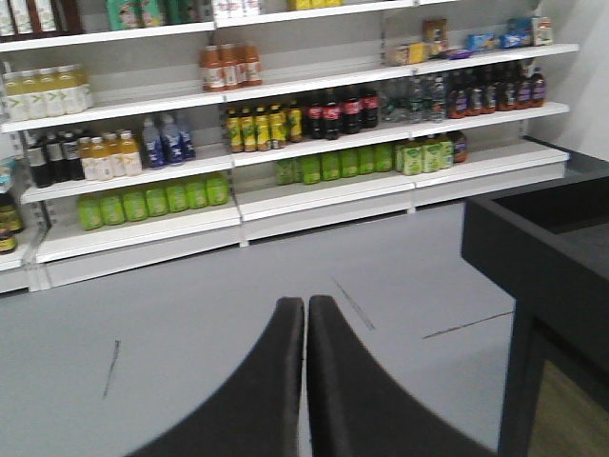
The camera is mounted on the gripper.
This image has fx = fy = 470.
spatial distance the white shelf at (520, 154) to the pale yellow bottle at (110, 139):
2.13 metres
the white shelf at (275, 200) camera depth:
2.37 metres
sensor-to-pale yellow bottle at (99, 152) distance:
2.02 metres
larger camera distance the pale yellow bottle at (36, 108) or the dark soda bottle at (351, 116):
the dark soda bottle
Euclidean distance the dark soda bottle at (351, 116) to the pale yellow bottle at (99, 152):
1.15 metres
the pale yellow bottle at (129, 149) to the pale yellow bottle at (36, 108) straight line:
0.38 metres
